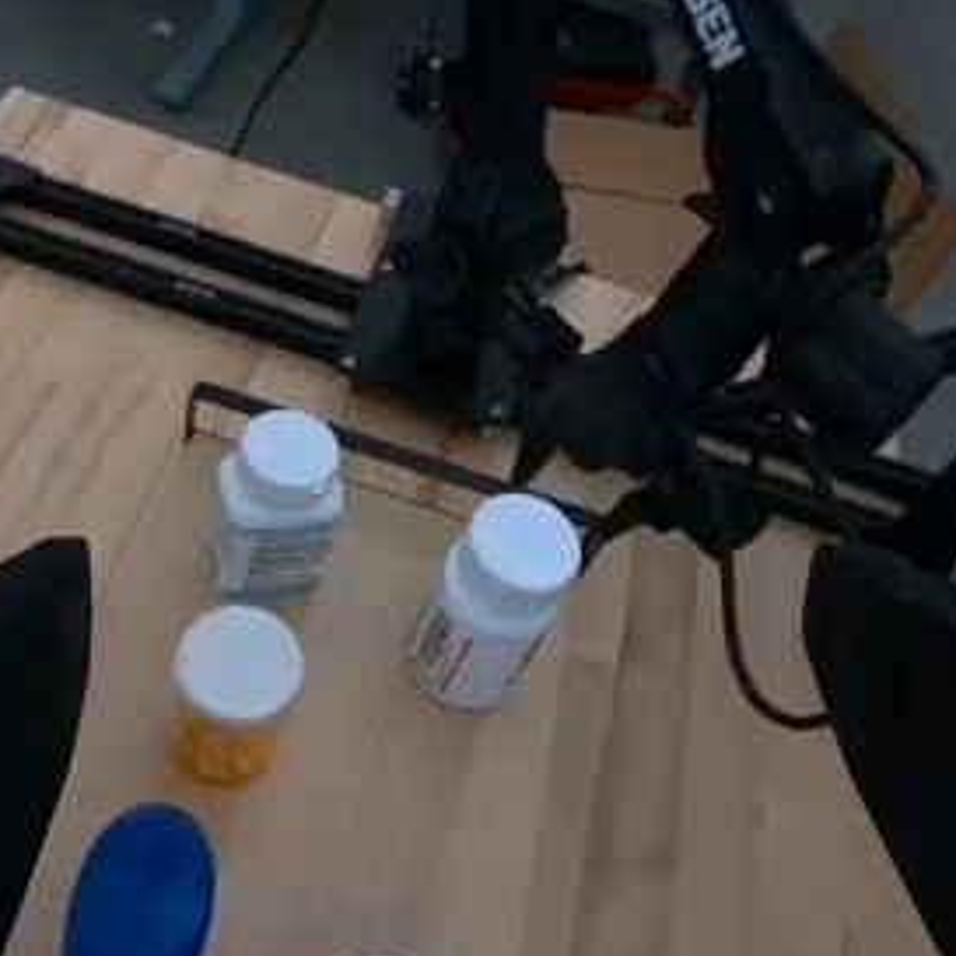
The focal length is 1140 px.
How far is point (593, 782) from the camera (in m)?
0.633
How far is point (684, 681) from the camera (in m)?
0.690
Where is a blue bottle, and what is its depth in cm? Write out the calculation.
Location: (138, 919)
Endpoints: (71, 910), (206, 925)
Size in pixels = sqrt((206 - 71)^2 + (925 - 910)^2) = 136 px
Physical size: about 3.8 cm
Depth = focal length * physical size / size in pixels = 1140 * 3.8 / 136 = 31.9 cm
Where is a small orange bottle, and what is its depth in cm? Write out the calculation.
Location: (239, 663)
Endpoints: (180, 695), (295, 695)
Size in pixels = 295 - 180 = 115 px
Physical size: about 4.0 cm
Depth = focal length * physical size / size in pixels = 1140 * 4.0 / 115 = 39.7 cm
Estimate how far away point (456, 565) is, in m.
0.448
